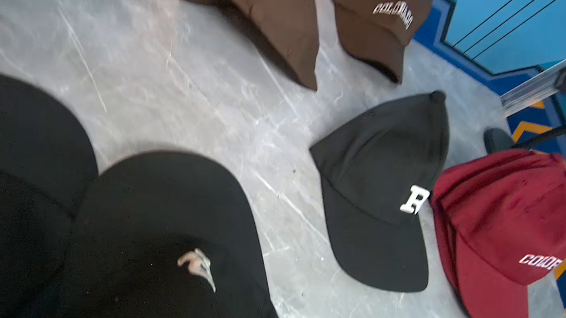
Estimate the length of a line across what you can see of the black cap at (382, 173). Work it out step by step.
Actual size ≈ 21.7 cm
Edges: (376, 107), (394, 290)
Size in the image = √((394 − 376)² + (290 − 107)²) = 184 px
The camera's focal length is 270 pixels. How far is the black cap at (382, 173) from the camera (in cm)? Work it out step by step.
Depth = focal length × actual size ÷ size in the image = 270 × 21.7 ÷ 184 = 31.8 cm
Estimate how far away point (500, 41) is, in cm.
62.5
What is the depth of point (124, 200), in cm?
21.9
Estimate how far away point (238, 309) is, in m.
0.21
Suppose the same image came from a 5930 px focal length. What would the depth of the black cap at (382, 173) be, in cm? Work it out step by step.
Depth = focal length × actual size ÷ size in the image = 5930 × 21.7 ÷ 184 = 699.4 cm
